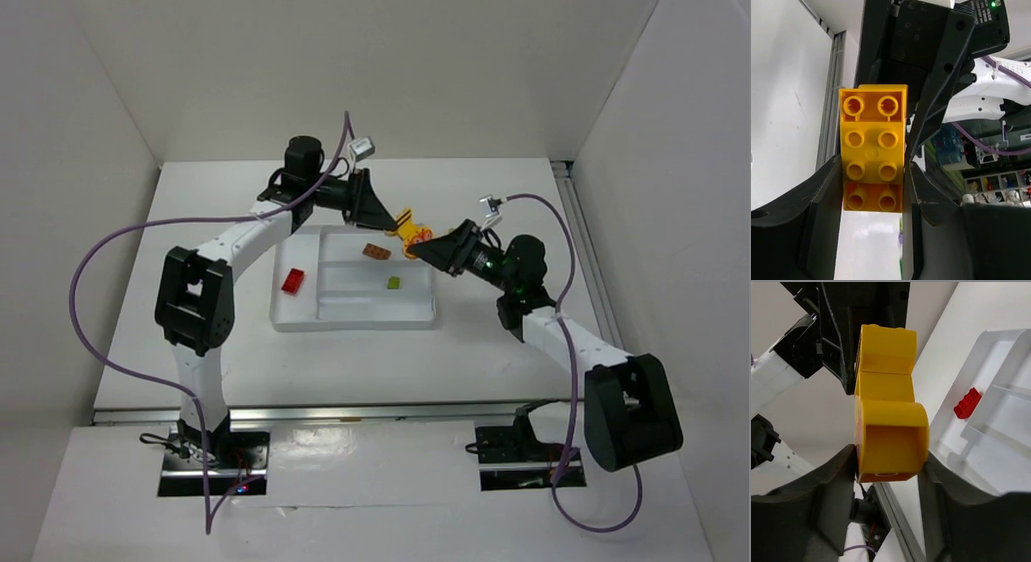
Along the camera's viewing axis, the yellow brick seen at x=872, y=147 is 133mm out.
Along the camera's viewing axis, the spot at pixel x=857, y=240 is 574mm out.
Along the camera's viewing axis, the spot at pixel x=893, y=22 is 226mm out.
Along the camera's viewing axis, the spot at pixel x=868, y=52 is 215mm out.
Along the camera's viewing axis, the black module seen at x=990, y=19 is 274mm out.
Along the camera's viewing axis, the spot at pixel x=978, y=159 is 4275mm out.
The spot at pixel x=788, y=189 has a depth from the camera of 435mm.
